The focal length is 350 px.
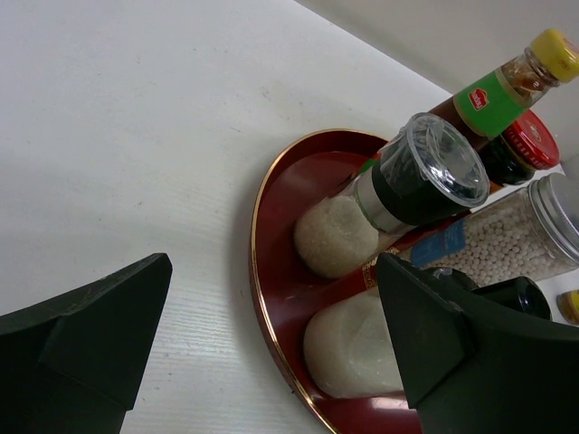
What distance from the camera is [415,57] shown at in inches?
22.61

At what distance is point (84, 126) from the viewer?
246 mm

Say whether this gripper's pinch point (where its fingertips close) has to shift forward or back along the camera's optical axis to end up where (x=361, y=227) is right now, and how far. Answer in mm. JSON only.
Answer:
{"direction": "forward", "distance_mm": 86}

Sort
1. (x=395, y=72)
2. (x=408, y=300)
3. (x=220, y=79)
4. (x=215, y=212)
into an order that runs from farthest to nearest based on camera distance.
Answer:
1. (x=395, y=72)
2. (x=220, y=79)
3. (x=215, y=212)
4. (x=408, y=300)

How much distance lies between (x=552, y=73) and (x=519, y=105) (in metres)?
0.023

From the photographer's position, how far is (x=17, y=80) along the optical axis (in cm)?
23.7

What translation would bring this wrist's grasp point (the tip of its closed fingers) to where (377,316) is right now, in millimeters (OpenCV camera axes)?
(60, 38, 54)

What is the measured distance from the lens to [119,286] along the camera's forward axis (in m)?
0.107

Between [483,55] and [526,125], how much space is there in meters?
0.367

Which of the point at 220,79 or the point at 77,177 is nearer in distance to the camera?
the point at 77,177

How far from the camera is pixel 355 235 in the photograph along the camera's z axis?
24.1 cm

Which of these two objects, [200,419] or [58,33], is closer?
[200,419]

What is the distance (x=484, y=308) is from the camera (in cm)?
8.4

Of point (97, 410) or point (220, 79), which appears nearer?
point (97, 410)

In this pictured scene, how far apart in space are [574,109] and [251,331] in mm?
745

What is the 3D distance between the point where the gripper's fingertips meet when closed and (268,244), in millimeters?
124

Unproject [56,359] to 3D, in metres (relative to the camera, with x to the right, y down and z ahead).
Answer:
(-0.050, 0.031, 0.078)

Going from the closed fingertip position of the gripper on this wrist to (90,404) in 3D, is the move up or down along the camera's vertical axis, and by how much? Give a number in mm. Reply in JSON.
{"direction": "down", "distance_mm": 31}

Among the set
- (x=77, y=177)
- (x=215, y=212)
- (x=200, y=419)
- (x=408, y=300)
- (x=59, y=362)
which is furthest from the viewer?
(x=215, y=212)

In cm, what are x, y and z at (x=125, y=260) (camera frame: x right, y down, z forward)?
(-9.8, 2.4, 21.9)

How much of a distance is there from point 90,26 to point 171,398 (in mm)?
292

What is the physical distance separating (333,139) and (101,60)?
211mm

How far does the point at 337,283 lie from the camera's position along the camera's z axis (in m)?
0.291

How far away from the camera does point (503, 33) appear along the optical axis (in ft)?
1.727

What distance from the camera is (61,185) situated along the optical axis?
0.220m

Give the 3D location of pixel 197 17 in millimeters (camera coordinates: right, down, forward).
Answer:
(-87, -210, 360)

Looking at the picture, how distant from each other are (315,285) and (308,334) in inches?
1.72
